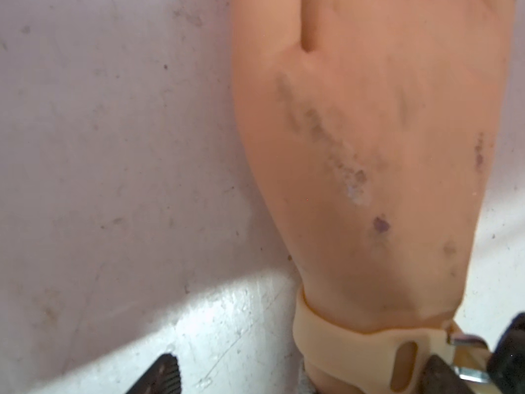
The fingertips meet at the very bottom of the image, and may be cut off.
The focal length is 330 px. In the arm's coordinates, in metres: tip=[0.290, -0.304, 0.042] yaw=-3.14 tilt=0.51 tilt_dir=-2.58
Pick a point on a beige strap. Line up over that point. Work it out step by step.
Beige strap: at (353, 357)
Where the gripper would land: (255, 314)
Error right in the picture ≈ 0.018 m
Error up in the picture ≈ 0.003 m
Picture right, in the arm's axes = (cos(yaw), sin(yaw)) = (cos(-3.14), sin(-3.14)) = (-1.000, -0.002)
Picture up, in the arm's axes = (-sin(yaw), cos(yaw)) = (0.002, -1.000)
Move = error right × picture right + error up × picture up = 0.018 × (-1.000, -0.002) + 0.003 × (0.002, -1.000) = (-0.018, -0.003) m
Target = tip + move = (0.290, -0.304) + (-0.018, -0.003) = (0.272, -0.307) m
Length of the move = √((-0.018)² + (-0.003)²) = 0.018 m
Lined up before moving (within 0.02 m)? 0.018 < 0.02, so yes
